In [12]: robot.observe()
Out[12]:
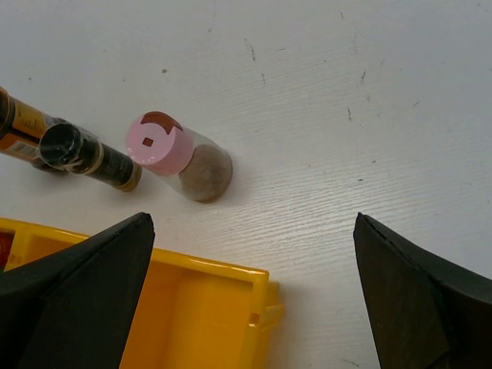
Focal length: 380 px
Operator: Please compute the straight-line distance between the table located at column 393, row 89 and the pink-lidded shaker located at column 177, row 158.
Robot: ~221 millimeters.
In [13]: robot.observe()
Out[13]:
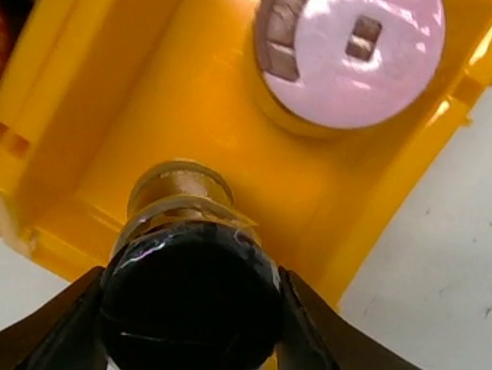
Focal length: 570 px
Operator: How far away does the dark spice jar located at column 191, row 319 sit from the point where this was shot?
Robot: ~130 millimeters.
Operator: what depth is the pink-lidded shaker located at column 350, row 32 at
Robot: ~141 millimeters.
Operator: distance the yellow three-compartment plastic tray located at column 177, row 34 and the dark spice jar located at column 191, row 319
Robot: ~156 millimeters.
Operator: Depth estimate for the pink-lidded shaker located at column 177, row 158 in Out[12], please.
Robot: ~313 millimeters.
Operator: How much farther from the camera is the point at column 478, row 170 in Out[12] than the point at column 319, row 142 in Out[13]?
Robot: 66 millimeters.
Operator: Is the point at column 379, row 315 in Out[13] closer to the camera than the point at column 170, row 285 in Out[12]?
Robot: Yep.
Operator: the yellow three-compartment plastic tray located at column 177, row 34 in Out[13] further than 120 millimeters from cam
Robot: Yep.
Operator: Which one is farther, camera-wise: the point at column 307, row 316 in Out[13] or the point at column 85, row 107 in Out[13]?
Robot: The point at column 85, row 107 in Out[13].
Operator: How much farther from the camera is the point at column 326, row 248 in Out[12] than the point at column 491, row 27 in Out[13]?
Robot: 175 millimeters.
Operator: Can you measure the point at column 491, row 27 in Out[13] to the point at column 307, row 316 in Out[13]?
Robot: ~113 millimeters.
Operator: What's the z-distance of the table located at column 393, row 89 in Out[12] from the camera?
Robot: ~363 millimeters.
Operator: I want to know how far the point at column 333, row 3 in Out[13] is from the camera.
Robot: ~140 millimeters.
